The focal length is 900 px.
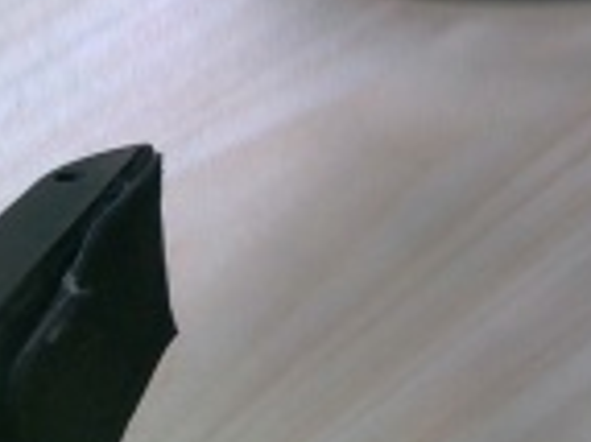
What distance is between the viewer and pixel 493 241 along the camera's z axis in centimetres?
17.8

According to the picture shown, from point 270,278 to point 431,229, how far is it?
33 mm

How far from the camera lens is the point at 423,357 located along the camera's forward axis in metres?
0.181

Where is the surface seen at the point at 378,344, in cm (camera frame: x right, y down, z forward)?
(1.7, 2.4, 18.1)

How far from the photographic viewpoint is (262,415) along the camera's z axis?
18.4cm

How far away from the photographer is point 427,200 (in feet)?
0.581

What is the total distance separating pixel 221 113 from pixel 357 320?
0.049 meters

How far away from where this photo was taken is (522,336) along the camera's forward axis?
0.591ft

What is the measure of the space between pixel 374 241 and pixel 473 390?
3.7 centimetres

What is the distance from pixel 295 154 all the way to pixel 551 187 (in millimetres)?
52

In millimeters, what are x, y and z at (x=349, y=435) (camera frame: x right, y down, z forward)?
(11, 43, 184)

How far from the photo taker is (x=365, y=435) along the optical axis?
184 mm

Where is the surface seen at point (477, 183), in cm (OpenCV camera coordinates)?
(3.6, -0.7, 17.6)

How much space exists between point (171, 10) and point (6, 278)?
0.109m

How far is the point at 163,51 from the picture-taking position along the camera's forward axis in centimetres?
17.5

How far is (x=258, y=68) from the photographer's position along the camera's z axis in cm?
17.4

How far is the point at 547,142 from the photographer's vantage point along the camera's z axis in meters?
0.174
